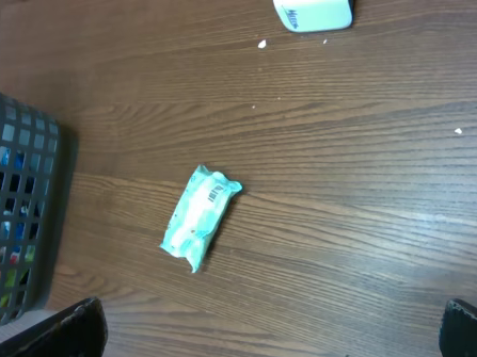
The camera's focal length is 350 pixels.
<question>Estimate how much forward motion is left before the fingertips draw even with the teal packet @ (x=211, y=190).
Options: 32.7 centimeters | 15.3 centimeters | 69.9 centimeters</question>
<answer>32.7 centimeters</answer>
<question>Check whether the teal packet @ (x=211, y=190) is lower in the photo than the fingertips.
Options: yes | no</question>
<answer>no</answer>
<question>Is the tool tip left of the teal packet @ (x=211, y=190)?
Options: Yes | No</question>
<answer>No</answer>
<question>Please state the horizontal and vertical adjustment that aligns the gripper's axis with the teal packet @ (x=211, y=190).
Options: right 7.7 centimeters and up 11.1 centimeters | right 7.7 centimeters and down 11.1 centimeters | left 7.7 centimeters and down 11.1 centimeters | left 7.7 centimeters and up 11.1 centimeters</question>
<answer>left 7.7 centimeters and down 11.1 centimeters</answer>
